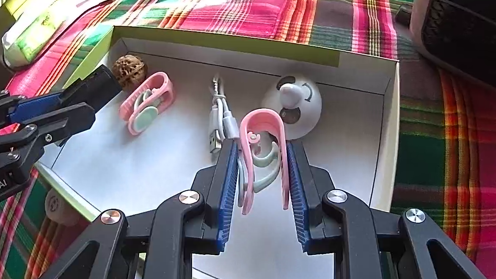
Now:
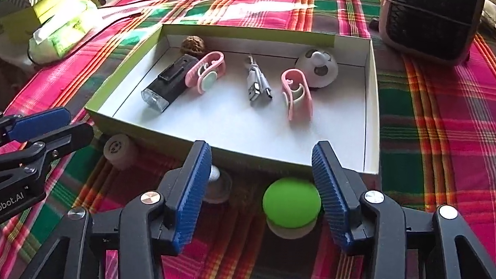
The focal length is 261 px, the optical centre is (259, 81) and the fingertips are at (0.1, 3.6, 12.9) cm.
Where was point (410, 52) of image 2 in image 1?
[452, 70]
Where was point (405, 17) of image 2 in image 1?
[451, 21]
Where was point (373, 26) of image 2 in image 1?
[401, 20]
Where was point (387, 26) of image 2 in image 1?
[423, 29]
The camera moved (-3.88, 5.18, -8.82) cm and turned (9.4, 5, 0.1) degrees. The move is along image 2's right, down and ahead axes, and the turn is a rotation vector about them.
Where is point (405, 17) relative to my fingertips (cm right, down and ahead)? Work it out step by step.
Same point in image 1: (451, 21)
Lens distortion: large, but it mostly cancels out here
Corrected for the turn = (451, 21) rotated by (-9.4, -5, -0.1) degrees = (414, 67)
Shift in y = 67 - 17 = 50 px
Pixels from centre = 67 - 81 = -14 px
Depth = (focal length · move down - pixels from centre · move ahead) / shift = (261 · 5.18 - (-14) · (-8.82)) / 50 = (1351.98 - 123.48) / 50 = 1228.5 / 50 = 24.6 cm
Right of the camera ≈ 16.0 cm
Down from the camera ≈ -7.0 cm
From the fingertips = (right, down, depth) - fingertips = (16.0, -7.0, 24.6) - (0.1, 3.6, 12.9) = (15.9, -10.6, 11.7) cm
Would closing now pinch that exact spot? no
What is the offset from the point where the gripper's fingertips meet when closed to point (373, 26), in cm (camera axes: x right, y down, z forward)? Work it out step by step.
Same point in image 1: (401, 20)
Lens distortion: large, but it mostly cancels out here
Corrected for the turn = (401, 20) rotated by (-9.4, -5, -0.1) degrees = (370, 65)
Shift in y = 65 - 26 = 39 px
Pixels from centre = 65 - 81 = -16 px
Depth = (focal length · move down - pixels from centre · move ahead) / shift = (261 · 5.18 - (-16) · (-8.82)) / 39 = (1351.98 - 141.12) / 39 = 1210.86 / 39 = 31.0 cm
Right of the camera ≈ 14.8 cm
Down from the camera ≈ -7.1 cm
From the fingertips = (right, down, depth) - fingertips = (14.8, -7.1, 31.0) - (0.1, 3.6, 12.9) = (14.7, -10.7, 18.1) cm
Would closing now pinch that exact spot? no
